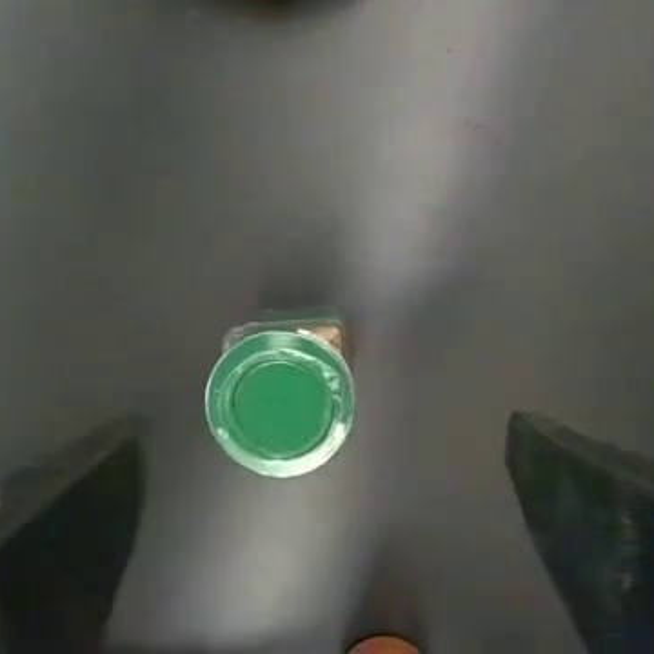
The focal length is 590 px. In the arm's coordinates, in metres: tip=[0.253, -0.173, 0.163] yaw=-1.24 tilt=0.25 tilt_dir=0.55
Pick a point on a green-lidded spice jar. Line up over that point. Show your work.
Green-lidded spice jar: pixel (280, 400)
Going straight down, the gripper lands at: (325, 377)
Offset right in the image ~ -0.013 m
Offset up in the image ~ -0.006 m
Image right, in the arm's axes = (cos(yaw), sin(yaw)) = (cos(-1.24), sin(-1.24)) = (0.325, -0.946)
Image up, in the arm's axes = (-sin(yaw), cos(yaw)) = (0.946, 0.325)
Move = offset right * image right + offset up * image up = -0.013 * (0.325, -0.946) + (-0.006) * (0.946, 0.325) = (-0.010, 0.010) m
New position = tip + move = (0.253, -0.173) + (-0.010, 0.010) = (0.243, -0.163) m
Length of the move = sqrt((-0.010)**2 + 0.010**2) = 0.014 m
Lined up before the move (within 0.02 m)? 0.014 < 0.02, so yes
